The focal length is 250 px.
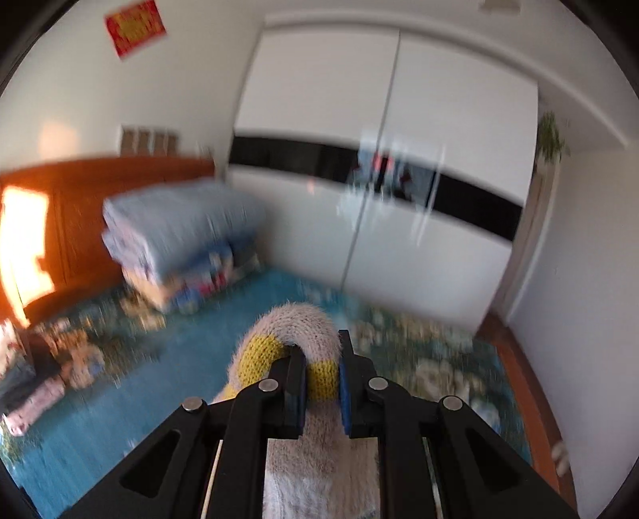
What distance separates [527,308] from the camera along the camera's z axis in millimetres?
1782

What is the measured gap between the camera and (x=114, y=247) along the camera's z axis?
0.77m

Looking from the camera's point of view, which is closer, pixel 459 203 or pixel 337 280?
pixel 459 203

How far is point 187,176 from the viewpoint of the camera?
3.812 feet

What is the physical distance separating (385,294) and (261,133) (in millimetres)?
1318

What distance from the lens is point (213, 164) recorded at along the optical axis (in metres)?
1.33

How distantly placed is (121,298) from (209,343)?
50.8 centimetres

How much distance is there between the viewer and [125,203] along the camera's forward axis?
0.73 meters

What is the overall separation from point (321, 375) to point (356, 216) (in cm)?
140.2

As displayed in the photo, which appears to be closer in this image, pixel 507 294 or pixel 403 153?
pixel 403 153

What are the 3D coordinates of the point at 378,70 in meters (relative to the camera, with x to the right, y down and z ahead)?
(0.354, -1.216, 1.058)

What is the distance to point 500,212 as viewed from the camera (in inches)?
45.01

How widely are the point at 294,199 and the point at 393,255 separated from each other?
0.70 meters

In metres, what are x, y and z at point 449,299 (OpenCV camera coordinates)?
(0.818, 0.155, 1.376)

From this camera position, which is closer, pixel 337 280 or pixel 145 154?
pixel 145 154

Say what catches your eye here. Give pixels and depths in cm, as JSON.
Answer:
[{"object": "white wardrobe", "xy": [399, 179], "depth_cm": 128.6}]

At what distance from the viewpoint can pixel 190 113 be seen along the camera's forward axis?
106.9cm

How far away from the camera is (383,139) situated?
122.6 cm
